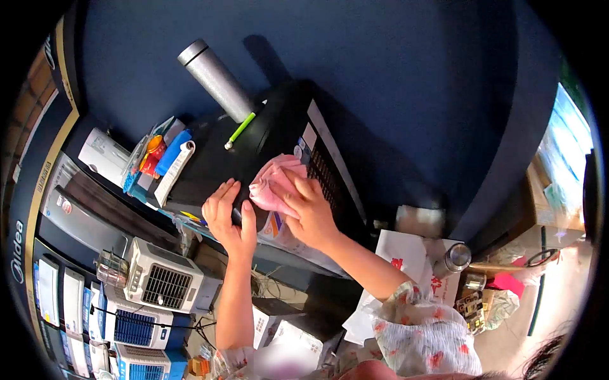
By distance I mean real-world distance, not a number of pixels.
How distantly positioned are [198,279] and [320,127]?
66.86 inches

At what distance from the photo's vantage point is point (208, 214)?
0.275m

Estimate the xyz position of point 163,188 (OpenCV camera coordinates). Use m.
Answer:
(-0.394, -0.028, 0.453)

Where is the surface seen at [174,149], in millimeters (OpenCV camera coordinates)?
(-408, -157, 513)

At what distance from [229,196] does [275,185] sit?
0.235 ft

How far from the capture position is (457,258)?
375 mm

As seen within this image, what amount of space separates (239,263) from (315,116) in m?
0.375

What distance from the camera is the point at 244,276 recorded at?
0.948 feet

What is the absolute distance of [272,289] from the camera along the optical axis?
1.565 meters

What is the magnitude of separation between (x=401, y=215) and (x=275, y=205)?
2.325 ft

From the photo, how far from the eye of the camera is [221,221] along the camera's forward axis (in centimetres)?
26.3

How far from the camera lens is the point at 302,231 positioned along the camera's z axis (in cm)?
30.0

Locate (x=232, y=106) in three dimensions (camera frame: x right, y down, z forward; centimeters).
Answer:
(-14.9, -19.9, 36.8)

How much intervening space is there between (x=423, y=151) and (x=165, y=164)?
83.3 cm

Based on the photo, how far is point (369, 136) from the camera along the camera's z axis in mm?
549

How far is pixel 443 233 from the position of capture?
2.093ft

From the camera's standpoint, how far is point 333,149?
544 millimetres
